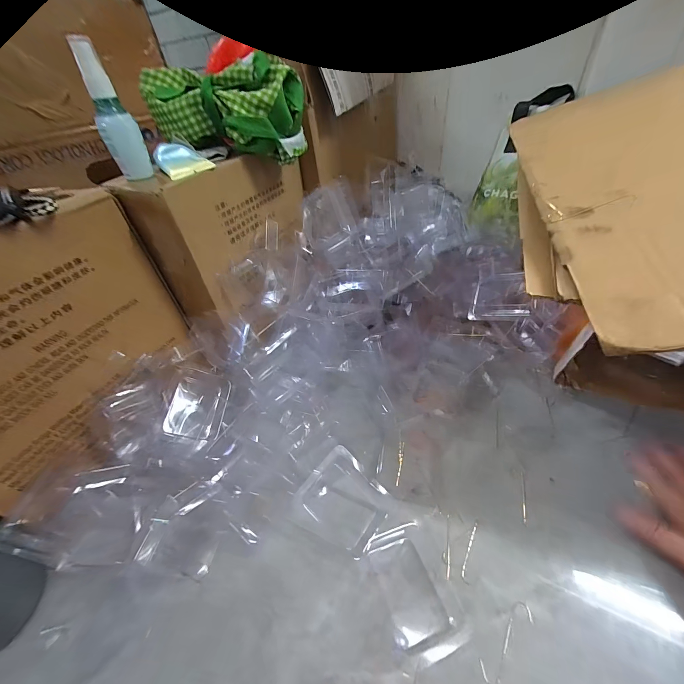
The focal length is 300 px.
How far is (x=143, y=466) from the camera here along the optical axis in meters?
0.350

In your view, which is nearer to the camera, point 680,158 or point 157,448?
point 680,158

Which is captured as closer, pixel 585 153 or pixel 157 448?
pixel 585 153

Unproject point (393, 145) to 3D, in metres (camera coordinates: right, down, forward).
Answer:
(0.119, -0.459, 0.708)

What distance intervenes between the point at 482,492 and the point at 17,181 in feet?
2.362

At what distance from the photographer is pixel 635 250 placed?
8.89 inches

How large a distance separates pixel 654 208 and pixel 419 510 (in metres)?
0.336

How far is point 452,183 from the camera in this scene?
744 mm

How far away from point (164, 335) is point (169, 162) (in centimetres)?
23.1

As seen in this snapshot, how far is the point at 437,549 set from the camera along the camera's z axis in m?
0.290

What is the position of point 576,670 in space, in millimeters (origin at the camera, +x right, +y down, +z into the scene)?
(176, 247, 228)

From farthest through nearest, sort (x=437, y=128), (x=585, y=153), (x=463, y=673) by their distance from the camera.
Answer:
(x=437, y=128) > (x=585, y=153) > (x=463, y=673)

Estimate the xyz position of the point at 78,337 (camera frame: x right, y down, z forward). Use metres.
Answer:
(-0.295, -0.005, 0.339)

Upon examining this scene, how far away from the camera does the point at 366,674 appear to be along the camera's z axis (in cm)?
23.4

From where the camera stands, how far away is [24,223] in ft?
0.931

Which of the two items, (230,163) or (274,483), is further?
(230,163)

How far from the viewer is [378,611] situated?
261 millimetres

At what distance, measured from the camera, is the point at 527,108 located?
1.753 feet

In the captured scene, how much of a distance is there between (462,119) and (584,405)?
63.8 centimetres

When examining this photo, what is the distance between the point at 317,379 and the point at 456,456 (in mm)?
202

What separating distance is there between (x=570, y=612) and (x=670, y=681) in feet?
0.201

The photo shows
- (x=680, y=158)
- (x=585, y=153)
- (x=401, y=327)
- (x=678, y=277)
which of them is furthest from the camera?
(x=401, y=327)

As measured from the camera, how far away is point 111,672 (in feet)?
0.827
